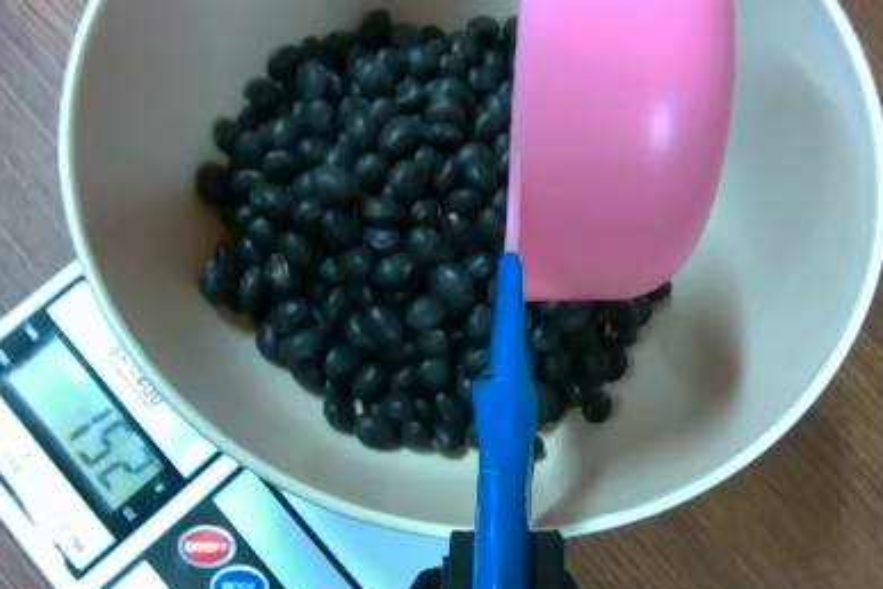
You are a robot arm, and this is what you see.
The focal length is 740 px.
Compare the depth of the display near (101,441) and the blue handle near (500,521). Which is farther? The display is more distant.
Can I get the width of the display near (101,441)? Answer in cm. 1.9 cm wide.
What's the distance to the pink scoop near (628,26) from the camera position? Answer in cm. The camera is 10.7 cm from the pink scoop near (628,26).
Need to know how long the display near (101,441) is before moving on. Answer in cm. Approximately 5.0 cm.
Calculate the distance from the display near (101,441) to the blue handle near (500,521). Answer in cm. Roughly 16.8 cm.
